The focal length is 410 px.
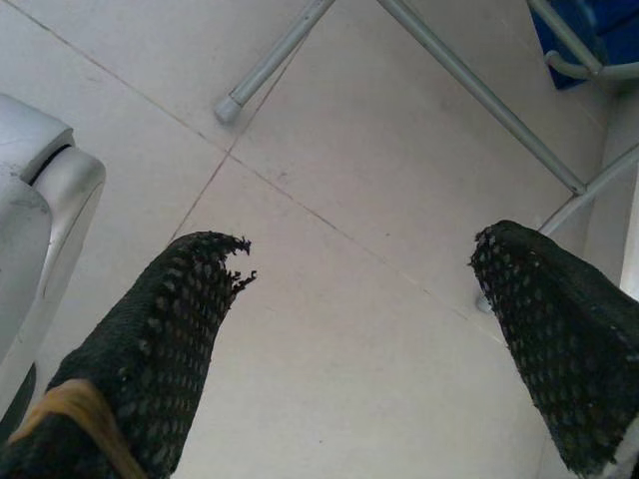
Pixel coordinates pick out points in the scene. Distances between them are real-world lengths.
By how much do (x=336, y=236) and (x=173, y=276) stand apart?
552mm

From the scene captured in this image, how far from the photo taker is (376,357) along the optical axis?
24.09 inches

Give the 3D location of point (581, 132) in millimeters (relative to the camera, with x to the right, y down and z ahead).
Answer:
(633, -259, 998)

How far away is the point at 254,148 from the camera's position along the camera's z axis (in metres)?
0.59

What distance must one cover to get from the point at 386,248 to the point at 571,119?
0.67 meters

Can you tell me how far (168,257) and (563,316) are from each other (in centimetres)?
7.2

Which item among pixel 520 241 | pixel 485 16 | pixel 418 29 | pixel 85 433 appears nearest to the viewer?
pixel 85 433

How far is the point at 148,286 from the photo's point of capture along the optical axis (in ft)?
0.23

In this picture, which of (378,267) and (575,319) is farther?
(378,267)

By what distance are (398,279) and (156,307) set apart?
616 mm

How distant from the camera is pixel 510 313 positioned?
8.3 centimetres

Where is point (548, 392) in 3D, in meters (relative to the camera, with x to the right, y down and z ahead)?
(0.040, 0.028, 0.073)

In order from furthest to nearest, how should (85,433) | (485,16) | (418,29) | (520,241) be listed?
1. (485,16)
2. (418,29)
3. (520,241)
4. (85,433)

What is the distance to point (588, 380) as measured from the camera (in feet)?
0.21

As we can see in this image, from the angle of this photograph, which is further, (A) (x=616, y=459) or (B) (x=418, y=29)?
(B) (x=418, y=29)

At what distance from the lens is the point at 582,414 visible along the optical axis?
0.07m

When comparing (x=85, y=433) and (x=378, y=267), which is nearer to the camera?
(x=85, y=433)

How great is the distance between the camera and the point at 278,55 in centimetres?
53.7

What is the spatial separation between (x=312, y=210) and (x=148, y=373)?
55.3cm

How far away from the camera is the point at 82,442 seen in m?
0.06

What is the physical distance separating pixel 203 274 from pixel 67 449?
35 mm

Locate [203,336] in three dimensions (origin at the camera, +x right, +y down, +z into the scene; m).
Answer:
(-0.024, 0.020, 0.079)

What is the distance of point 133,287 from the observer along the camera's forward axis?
0.241ft
